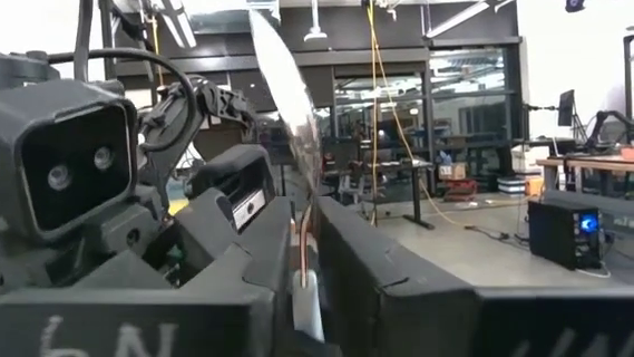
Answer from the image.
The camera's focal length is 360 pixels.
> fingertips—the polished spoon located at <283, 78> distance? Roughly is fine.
0.04 meters
